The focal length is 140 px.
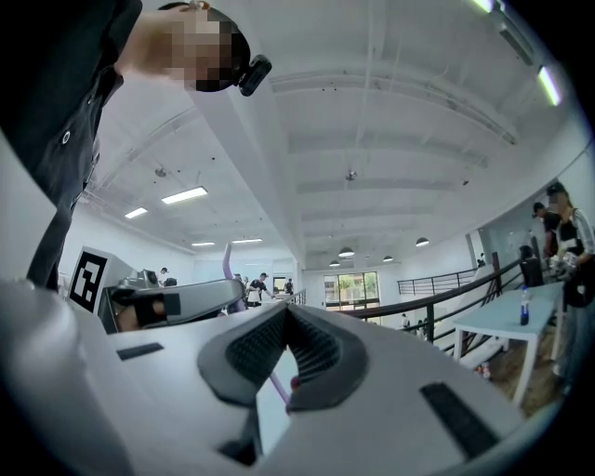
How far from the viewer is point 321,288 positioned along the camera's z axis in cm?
649.1

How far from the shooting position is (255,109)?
884mm

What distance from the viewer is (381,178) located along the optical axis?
10.352 ft

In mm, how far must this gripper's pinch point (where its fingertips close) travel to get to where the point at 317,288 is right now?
6953

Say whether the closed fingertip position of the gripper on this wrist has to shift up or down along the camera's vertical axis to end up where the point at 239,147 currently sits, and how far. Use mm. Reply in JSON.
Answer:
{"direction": "up", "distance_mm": 720}

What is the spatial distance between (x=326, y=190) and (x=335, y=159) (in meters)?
0.934

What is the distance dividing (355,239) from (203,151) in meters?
7.017

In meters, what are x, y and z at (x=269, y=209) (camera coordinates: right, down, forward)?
(-0.291, -0.369, 1.778)

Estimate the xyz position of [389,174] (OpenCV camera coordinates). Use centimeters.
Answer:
(249.3, -163.7, 299.3)

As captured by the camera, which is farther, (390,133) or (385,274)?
(385,274)

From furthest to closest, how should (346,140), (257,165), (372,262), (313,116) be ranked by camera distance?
(372,262)
(346,140)
(313,116)
(257,165)

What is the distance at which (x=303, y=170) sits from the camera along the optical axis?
9.995ft

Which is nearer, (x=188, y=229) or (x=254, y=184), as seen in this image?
(x=254, y=184)

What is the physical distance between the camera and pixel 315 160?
2749mm

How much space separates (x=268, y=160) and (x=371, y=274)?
287.41 inches

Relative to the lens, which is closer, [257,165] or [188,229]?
[257,165]

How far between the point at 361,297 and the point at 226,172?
744.3 centimetres

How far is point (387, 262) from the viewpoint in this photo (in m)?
6.590

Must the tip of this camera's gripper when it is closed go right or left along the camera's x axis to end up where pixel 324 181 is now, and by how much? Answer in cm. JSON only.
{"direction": "right", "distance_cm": 85.7}

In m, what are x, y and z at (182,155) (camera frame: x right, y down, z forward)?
(-2.279, -1.730, 2.250)

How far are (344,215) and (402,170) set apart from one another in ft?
7.685

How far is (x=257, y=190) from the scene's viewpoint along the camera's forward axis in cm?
138.3

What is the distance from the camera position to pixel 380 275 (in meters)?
6.387

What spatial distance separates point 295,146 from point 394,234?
21.234ft

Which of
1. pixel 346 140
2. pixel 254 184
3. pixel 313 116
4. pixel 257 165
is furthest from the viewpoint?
pixel 346 140

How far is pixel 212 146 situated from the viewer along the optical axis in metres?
2.221

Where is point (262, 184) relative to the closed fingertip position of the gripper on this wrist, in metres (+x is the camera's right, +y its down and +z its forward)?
(-0.279, -0.582, 1.212)
